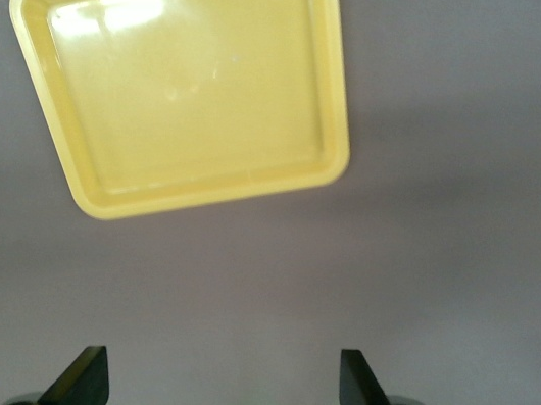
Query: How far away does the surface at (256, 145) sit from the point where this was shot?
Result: 487 millimetres
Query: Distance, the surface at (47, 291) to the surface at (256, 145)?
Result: 357 millimetres
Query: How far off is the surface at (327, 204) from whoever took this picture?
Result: 521 millimetres
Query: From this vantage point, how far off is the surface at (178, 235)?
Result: 520 millimetres
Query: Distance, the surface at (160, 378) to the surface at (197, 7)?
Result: 526 millimetres
